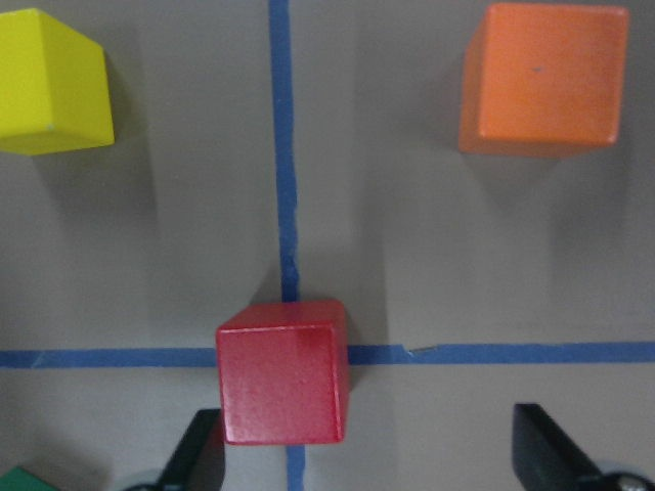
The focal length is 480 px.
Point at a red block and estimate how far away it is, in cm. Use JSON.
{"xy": [282, 352], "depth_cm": 18.9}
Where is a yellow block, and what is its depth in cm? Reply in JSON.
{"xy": [55, 109], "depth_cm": 19.4}
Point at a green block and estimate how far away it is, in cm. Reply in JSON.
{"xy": [16, 476], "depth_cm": 25.2}
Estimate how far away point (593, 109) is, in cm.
17.1
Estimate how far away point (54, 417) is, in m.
0.25
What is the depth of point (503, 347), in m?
0.23
